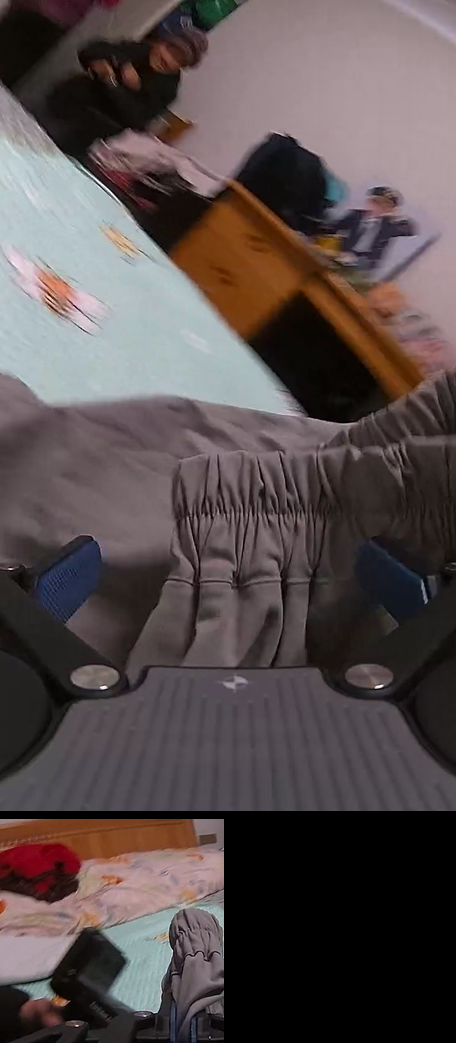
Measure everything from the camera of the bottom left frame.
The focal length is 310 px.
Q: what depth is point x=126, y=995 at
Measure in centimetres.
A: 77.5 centimetres
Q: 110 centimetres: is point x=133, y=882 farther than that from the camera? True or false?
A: True
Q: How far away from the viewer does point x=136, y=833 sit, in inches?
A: 76.3 inches
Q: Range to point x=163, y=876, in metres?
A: 1.536 metres
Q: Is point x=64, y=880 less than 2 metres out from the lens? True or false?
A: True
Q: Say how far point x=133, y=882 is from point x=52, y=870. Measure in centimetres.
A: 38.1 centimetres
